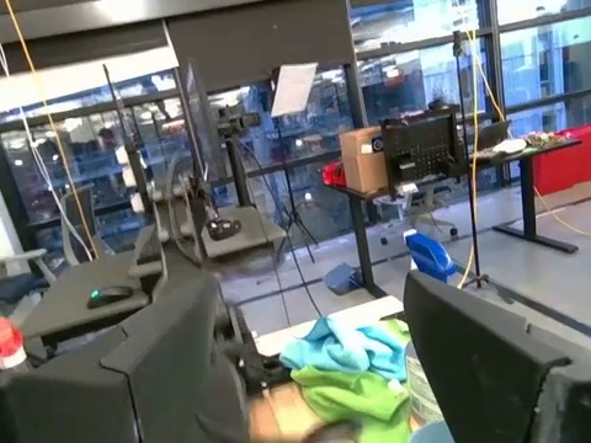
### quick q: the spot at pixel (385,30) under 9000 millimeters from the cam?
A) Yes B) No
A

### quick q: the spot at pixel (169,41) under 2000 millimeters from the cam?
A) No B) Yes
A

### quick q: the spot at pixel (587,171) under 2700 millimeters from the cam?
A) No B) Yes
A

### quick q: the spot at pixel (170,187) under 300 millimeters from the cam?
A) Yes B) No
B

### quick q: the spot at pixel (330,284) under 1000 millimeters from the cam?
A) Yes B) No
B

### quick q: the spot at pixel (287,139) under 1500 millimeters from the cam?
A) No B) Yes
A

